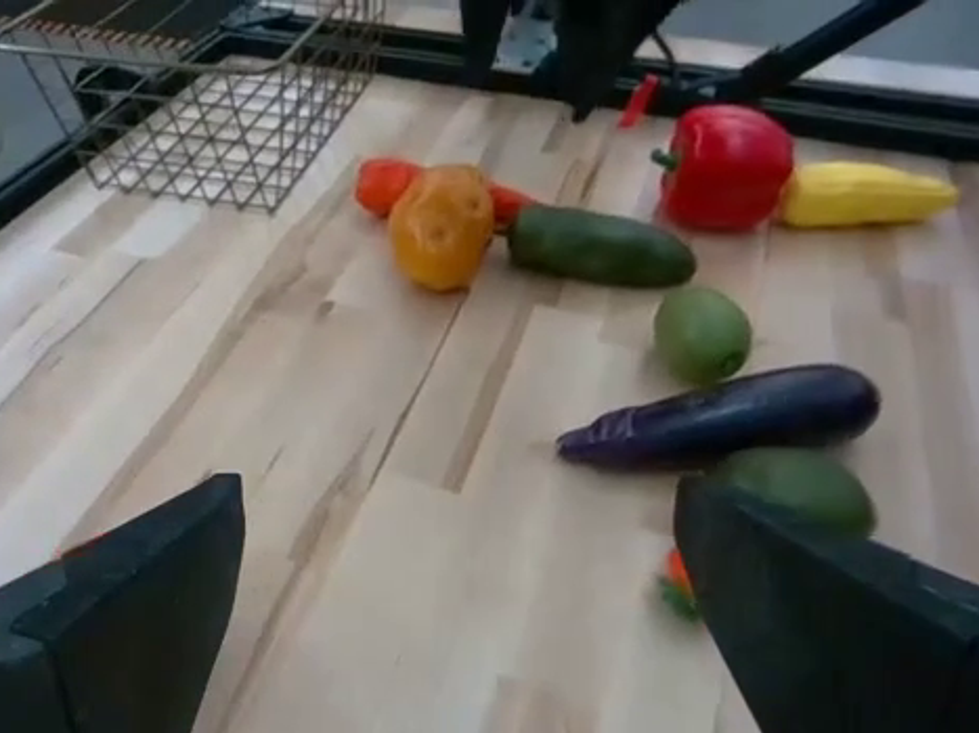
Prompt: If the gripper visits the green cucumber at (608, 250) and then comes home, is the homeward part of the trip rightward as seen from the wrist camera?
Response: no

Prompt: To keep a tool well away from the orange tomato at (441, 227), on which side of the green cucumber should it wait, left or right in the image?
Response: right

